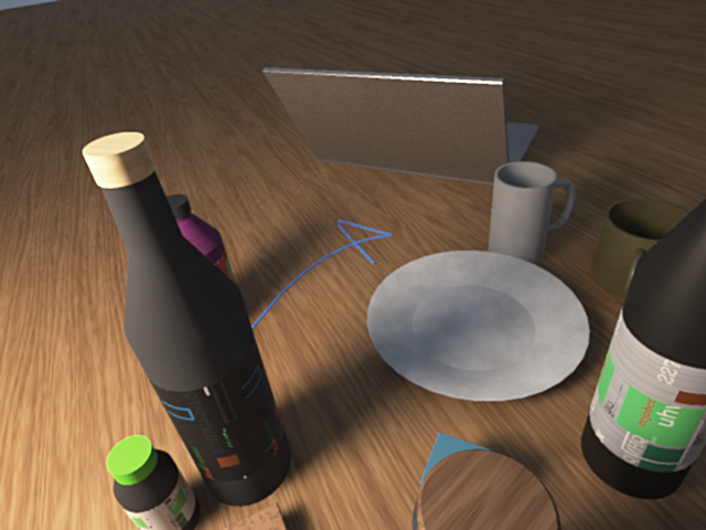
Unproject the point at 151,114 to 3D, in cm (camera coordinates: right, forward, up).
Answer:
(-52.2, 124.6, 39.0)

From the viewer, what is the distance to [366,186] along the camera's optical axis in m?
0.817

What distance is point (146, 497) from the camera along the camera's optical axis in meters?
0.338

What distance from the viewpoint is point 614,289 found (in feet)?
1.791

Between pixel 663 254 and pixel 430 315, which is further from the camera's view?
pixel 430 315

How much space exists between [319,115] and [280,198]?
0.150 meters

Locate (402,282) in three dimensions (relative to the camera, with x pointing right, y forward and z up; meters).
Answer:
(0.059, 0.581, -0.021)

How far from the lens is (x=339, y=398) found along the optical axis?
1.555 feet

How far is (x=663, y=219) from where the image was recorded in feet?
1.815

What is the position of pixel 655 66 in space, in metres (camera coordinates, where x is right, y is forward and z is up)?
(0.723, 1.147, 0.472)

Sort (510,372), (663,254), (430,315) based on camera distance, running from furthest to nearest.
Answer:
(430,315) → (510,372) → (663,254)

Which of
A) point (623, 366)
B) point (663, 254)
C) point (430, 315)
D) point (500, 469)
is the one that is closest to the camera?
point (500, 469)

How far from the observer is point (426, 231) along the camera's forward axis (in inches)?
27.19

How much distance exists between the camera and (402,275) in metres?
0.588

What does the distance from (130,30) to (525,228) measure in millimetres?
2403

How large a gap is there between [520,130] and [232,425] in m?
0.784

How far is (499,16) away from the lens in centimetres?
174.8

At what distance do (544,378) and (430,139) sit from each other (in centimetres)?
40.8

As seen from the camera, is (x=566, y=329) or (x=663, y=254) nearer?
(x=663, y=254)

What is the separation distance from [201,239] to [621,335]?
1.252 feet

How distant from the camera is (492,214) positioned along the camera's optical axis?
1.947 feet

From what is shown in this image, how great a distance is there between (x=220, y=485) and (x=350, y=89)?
532 mm

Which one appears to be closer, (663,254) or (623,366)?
(663,254)
